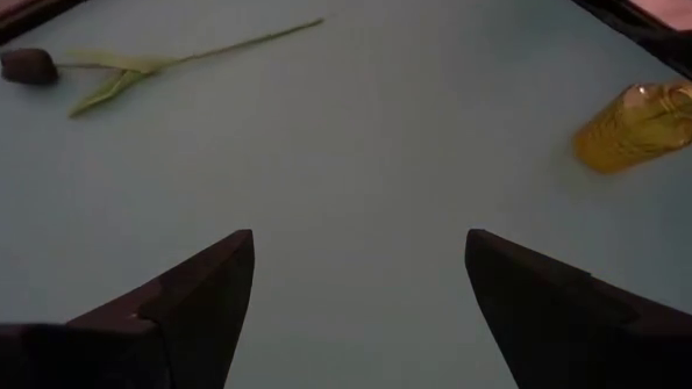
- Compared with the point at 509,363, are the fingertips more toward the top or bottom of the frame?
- top
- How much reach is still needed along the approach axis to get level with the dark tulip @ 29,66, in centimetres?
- 27.3 centimetres
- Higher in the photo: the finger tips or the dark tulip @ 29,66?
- the dark tulip @ 29,66
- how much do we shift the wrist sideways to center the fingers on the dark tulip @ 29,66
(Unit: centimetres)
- 29.6 centimetres left
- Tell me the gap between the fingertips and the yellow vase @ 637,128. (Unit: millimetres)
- 374 millimetres
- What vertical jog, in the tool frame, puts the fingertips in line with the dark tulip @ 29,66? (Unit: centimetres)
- 3.9 centimetres up
